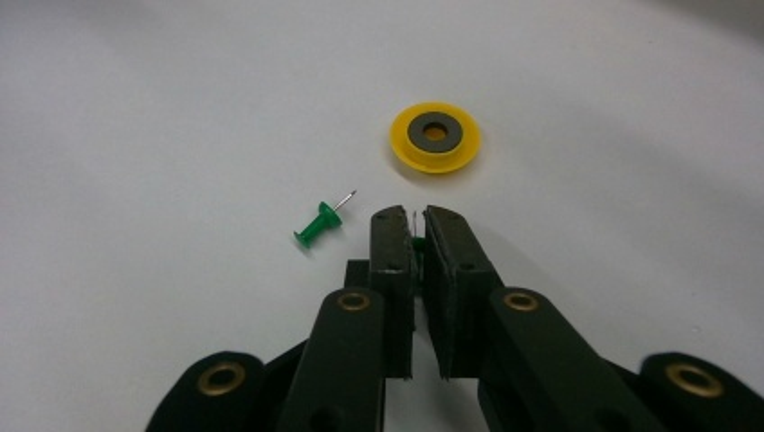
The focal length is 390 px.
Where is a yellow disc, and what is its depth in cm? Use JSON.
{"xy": [433, 130], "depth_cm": 12.9}
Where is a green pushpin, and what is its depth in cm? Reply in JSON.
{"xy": [327, 220], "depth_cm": 11.6}
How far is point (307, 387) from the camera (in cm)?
4.9
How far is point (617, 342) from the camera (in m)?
0.10
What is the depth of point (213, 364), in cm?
5.7
